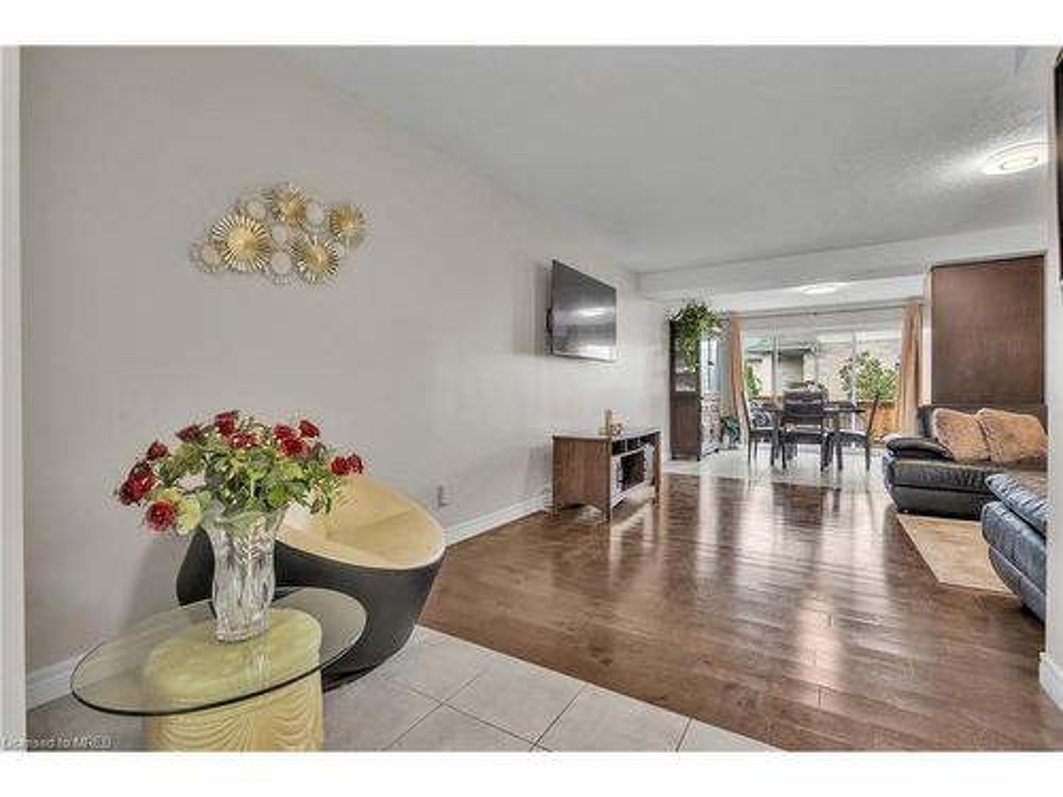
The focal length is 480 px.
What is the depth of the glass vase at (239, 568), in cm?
111.4
